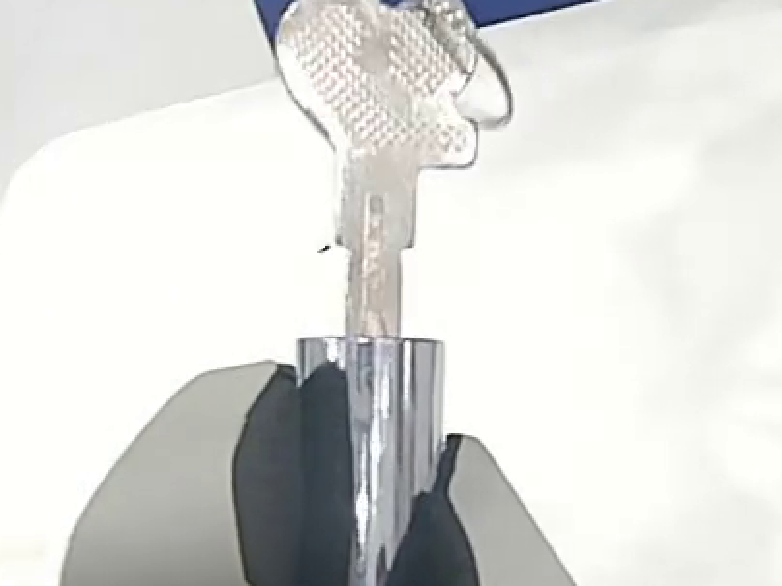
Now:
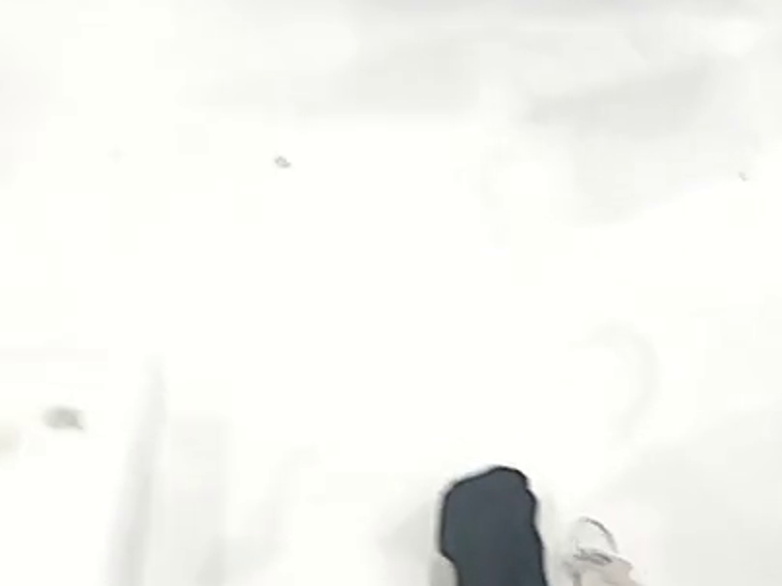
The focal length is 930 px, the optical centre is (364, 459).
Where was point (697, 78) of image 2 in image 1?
[749, 79]
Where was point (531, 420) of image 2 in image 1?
[580, 461]
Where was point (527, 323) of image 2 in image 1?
[574, 363]
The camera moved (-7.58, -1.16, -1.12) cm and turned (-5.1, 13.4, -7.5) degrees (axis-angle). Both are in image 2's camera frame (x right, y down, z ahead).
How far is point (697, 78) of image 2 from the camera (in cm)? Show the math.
Same point in image 1: (749, 79)
Lens distortion: small
Without the rotation = (749, 79) rotated by (5.1, -13.4, 7.5) degrees = (571, 49)
Shift in x = 571 - 697 = -126 px
Pixels from centre = 571 - 364 = 207 px
Depth = (focal length × move right - pixels from centre × move ahead) / shift = (930 × (-7.58) - 207 × (-1.12)) / (-126) = (-7049.4 - (-231.84)) / (-126) = -6817.56 / (-126) = 54.1 cm
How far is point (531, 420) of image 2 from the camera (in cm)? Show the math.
Same point in image 1: (580, 461)
Lens distortion: small
Without the rotation = (580, 461) rotated by (5.1, -13.4, 7.5) degrees = (363, 392)
Shift in x = 363 - 531 = -168 px
Pixels from centre = 363 - 364 = -1 px
Depth = (focal length × move right - pixels from centre × move ahead) / shift = (930 × (-7.58) - (-1) × (-1.12)) / (-168) = (-7049.4 - 1.12) / (-168) = -7050.52 / (-168) = 42.0 cm
